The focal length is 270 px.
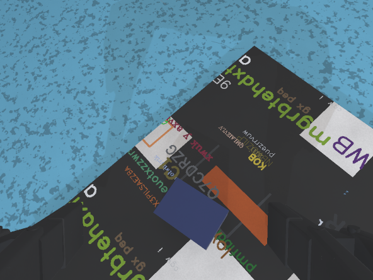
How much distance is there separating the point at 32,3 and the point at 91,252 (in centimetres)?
26.7

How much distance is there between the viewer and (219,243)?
16.4cm

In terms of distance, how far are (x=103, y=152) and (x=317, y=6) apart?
0.743 ft

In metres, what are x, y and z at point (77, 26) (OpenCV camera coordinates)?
(-0.108, -0.112, 0.264)

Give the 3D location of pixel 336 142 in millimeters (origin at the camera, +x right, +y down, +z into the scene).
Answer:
(100, 2, 182)

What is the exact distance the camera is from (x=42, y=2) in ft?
0.93

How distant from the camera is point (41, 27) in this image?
0.27 metres

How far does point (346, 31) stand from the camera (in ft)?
0.76

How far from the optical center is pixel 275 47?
23.2 cm

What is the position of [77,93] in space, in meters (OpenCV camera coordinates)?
(-0.095, -0.041, 0.232)

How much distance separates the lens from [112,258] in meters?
0.17

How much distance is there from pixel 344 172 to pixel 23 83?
269 millimetres

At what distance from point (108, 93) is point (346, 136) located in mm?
183

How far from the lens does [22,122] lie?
226 mm

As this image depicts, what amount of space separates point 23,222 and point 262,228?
0.550 ft

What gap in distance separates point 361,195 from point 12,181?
0.25 metres

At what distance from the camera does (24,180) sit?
0.20 meters

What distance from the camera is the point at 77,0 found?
0.28 meters
